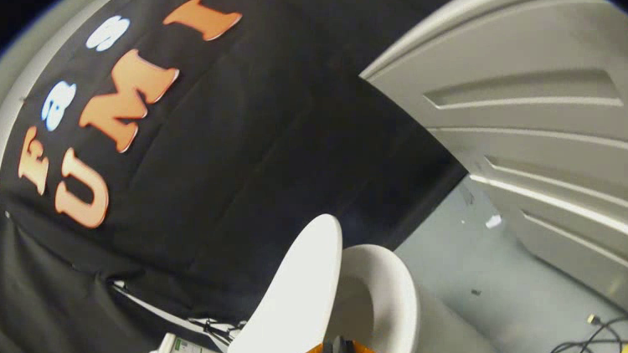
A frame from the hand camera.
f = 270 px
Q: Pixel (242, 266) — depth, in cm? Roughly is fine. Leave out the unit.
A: 112
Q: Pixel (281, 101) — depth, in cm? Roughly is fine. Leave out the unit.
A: 95
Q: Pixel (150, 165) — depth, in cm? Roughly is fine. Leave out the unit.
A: 95
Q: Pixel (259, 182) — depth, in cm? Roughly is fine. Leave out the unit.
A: 101
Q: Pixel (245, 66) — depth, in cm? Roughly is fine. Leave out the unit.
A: 89
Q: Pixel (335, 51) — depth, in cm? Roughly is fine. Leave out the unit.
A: 92
